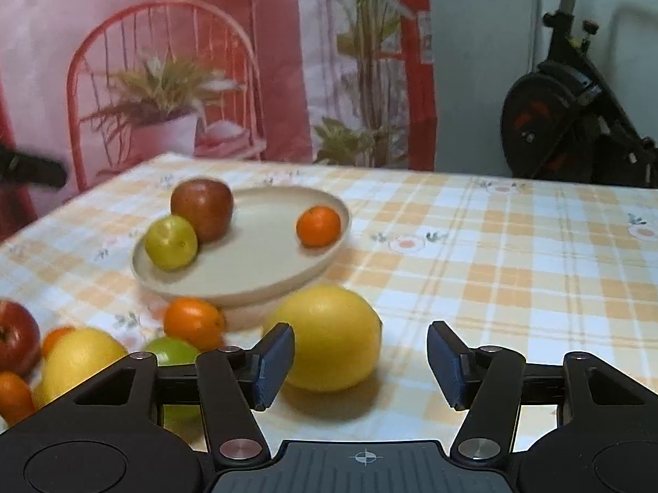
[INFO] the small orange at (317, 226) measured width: 0.04 m
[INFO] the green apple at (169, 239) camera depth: 0.31 m
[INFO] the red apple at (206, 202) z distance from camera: 0.34 m
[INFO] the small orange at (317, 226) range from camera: 0.33 m
